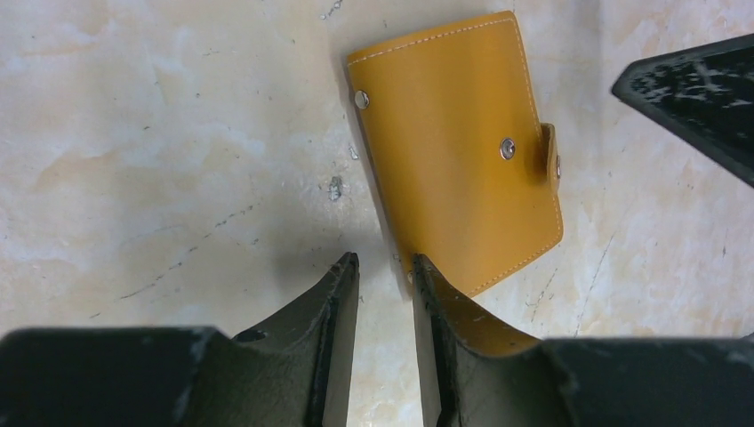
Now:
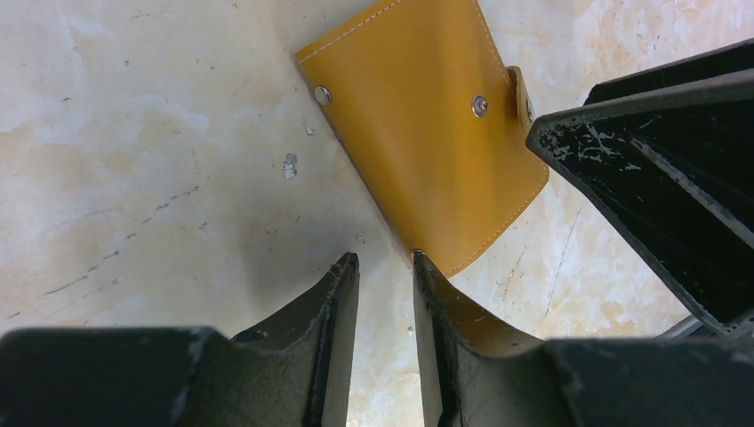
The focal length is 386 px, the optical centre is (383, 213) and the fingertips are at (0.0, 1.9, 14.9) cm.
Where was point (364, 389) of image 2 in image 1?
[393, 400]
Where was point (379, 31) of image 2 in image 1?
[423, 53]
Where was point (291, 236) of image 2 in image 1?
[332, 253]
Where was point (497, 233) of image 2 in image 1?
[529, 259]
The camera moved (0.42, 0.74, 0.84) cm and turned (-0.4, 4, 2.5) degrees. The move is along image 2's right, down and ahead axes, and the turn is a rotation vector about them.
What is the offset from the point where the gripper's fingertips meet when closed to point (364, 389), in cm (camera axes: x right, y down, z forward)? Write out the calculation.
In image 1: (393, 400)
Lens distortion: small
With the camera's turn undone = (393, 400) rotated by (0.4, -4, -2.5) degrees = (374, 397)
Shift in x = 374 - 364 = 10 px
Pixels from centre = 374 - 383 = -9 px
Depth = (focal length * move right - pixels from centre * move ahead) / shift = (386 * 0.42 - (-9) * 0.84) / 10 = (162.12 - (-7.56)) / 10 = 169.68 / 10 = 17.0 cm
Right of the camera = (x - centre x) * depth / focal length = (364 - 383) * 17.0 / 386 = -0.8 cm
Down from the camera = (y - centre y) * depth / focal length = (389 - 213) * 17.0 / 386 = 7.8 cm
Offset = (right, down, depth) - fingertips = (-0.8, 7.8, 17.0) - (0.0, 1.9, 14.9) = (-0.8, 5.9, 2.1) cm
Would closing now pinch that exact spot? no
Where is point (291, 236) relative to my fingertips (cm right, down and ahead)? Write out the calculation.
In image 1: (332, 253)
Lens distortion: small
With the camera's turn undone = (332, 253) rotated by (0.4, -4, -2.5) degrees = (306, 254)
Shift in y = 254 - 236 = 18 px
Pixels from centre = 254 - 213 = 41 px
Depth = (focal length * move down - pixels from centre * move ahead) / shift = (386 * 0.74 - 41 * 0.84) / 18 = (285.64 - 34.44) / 18 = 251.2 / 18 = 14.0 cm
Right of the camera = (x - centre x) * depth / focal length = (291 - 383) * 14.0 / 386 = -3.3 cm
Down from the camera = (y - centre y) * depth / focal length = (236 - 213) * 14.0 / 386 = 0.8 cm
Offset = (right, down, depth) - fingertips = (-3.3, 0.8, 14.0) - (0.0, 1.9, 14.9) = (-3.3, -1.1, -0.9) cm
Would closing now pinch that exact spot? maybe
